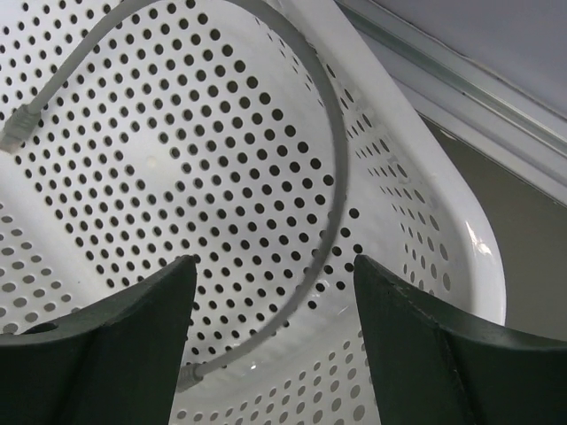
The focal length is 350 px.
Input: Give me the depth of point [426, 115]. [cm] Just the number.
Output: 19.0
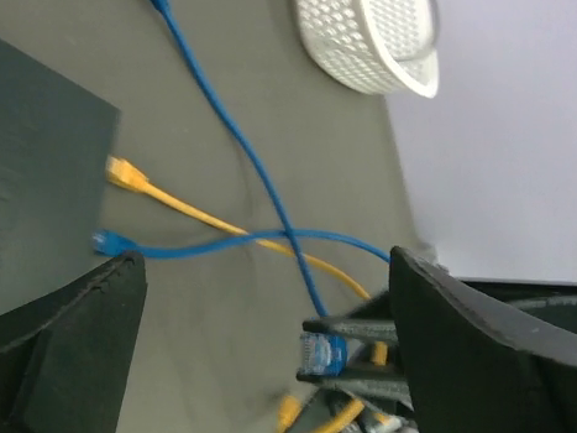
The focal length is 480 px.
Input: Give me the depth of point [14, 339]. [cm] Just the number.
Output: 7.9
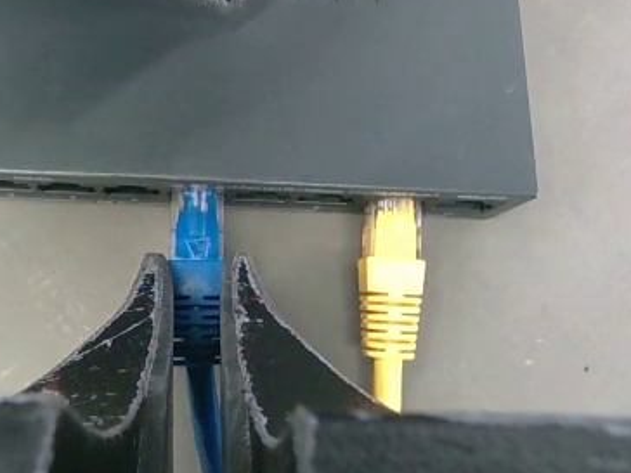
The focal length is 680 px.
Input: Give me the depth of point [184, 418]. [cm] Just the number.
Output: 6.9
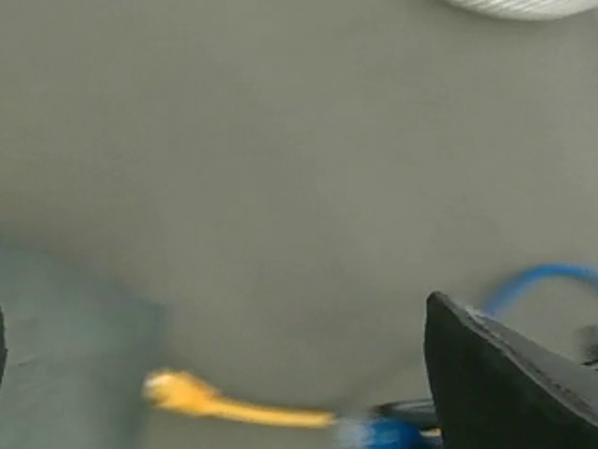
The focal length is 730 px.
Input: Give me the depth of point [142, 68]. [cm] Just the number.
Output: 34.1
